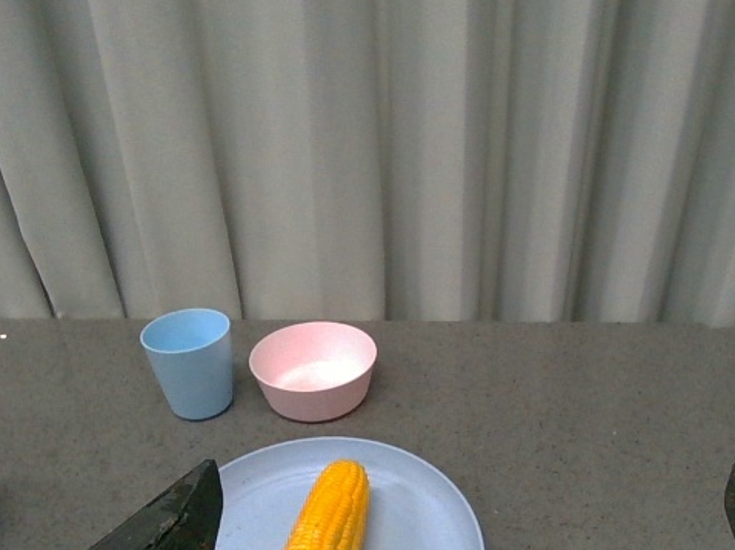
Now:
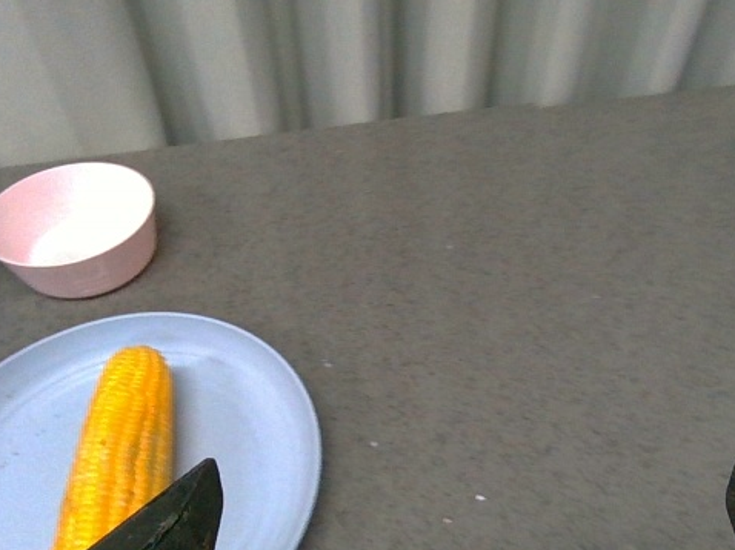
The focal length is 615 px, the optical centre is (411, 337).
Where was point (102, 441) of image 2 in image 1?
[315, 524]
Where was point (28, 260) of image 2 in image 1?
[277, 384]
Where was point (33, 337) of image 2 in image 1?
[264, 444]
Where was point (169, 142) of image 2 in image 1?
[387, 318]
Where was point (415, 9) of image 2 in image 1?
[604, 238]
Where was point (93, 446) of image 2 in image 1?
[308, 526]
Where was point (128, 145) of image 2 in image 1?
[357, 316]
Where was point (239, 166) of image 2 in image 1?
[439, 342]
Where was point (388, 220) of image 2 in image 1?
[561, 402]
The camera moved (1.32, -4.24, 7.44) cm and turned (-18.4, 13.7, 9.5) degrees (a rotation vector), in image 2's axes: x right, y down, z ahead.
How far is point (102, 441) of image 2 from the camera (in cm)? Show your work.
In image 1: (315, 524)
Lens distortion: small
Without the rotation = (315, 524) rotated by (18.4, -13.7, -9.5) degrees = (181, 352)
Parallax in y = 352 - 441 = -89 px
Pixels from centre = 352 - 337 = 15 px
Depth = (focal length × move down - pixels from centre × move ahead) / parallax = (615 × (-4.24) - 15 × 7.44) / (-89) = (-2607.6 - 111.6) / (-89) = -2719.2 / (-89) = 30.6 cm
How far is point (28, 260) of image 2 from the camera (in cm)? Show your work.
In image 1: (277, 384)
Lens distortion: small
Without the rotation = (277, 384) rotated by (18.4, -13.7, -9.5) degrees = (99, 216)
Parallax in x = 99 - 28 = 71 px
Pixels from centre = 99 - 411 = -312 px
Depth = (focal length × move right - pixels from centre × move ahead) / parallax = (615 × 1.32 - (-312) × 7.44) / 71 = (811.8 - (-2321.28)) / 71 = 3133.08 / 71 = 44.1 cm
